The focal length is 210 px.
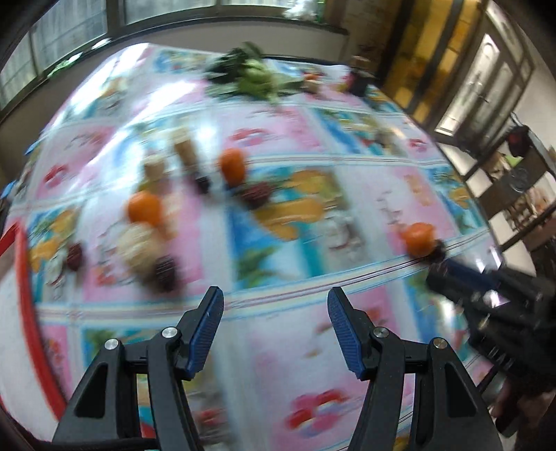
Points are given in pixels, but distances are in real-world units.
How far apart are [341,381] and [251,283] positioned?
10.6 centimetres

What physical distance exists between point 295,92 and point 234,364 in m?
0.406

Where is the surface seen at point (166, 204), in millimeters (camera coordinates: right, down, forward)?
(-106, -21, 185)

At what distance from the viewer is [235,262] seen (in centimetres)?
16.6

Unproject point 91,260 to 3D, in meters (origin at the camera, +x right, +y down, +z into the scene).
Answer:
(-0.176, 0.031, 0.144)

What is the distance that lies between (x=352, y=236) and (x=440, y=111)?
2506mm

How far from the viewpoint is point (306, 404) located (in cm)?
11.4

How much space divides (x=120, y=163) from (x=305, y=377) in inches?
11.72

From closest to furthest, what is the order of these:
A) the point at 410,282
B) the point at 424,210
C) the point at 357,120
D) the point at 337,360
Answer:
the point at 337,360, the point at 410,282, the point at 424,210, the point at 357,120

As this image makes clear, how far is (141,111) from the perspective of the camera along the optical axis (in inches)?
10.32

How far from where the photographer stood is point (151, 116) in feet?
0.851

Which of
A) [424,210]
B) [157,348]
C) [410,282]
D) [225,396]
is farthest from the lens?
[424,210]

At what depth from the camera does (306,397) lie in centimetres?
11.7

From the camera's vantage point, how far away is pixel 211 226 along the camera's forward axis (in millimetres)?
179

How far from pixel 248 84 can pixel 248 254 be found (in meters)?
0.287

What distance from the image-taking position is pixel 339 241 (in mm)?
189

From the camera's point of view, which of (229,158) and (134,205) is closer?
(134,205)

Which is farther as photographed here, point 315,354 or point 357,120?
point 357,120

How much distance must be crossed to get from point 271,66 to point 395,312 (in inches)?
21.03

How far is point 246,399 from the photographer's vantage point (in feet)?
0.367

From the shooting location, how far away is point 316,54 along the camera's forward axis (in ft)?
3.307

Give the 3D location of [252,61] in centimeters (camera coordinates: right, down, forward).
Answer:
(-4.6, -30.8, 31.4)

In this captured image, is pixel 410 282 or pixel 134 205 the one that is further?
pixel 410 282
